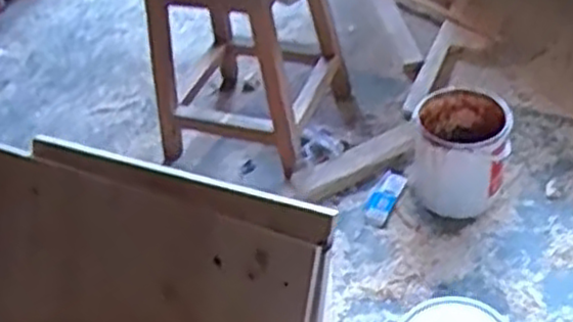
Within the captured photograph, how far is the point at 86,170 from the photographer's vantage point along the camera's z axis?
142.7cm

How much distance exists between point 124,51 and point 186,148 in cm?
65.0

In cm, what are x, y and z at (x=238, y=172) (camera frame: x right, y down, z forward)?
(-10.6, 2.5, 171.7)

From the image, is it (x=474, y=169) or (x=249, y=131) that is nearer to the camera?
(x=474, y=169)

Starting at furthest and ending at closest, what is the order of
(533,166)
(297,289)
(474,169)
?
(533,166)
(474,169)
(297,289)

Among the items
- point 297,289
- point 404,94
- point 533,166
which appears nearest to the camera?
point 297,289

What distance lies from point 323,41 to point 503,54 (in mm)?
465

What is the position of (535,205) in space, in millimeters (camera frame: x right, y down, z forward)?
(500, 90, 1533)

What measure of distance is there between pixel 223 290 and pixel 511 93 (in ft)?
2.940

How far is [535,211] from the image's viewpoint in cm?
152.8

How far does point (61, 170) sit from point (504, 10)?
1.236m

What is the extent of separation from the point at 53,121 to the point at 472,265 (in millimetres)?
1308

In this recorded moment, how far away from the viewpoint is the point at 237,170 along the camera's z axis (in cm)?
171.8

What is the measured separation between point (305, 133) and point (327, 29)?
232mm

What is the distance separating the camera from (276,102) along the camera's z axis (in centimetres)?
152.2

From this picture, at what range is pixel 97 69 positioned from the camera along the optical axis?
228.9 cm

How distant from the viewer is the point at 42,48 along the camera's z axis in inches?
90.29

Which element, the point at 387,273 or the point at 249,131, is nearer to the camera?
the point at 387,273

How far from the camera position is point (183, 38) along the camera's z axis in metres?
2.146

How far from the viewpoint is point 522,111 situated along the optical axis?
171.1 cm

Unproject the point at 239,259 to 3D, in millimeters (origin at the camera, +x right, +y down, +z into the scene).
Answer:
(-70, 147, 1156)

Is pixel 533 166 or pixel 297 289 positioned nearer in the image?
pixel 297 289

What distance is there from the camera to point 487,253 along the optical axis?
146.5 centimetres
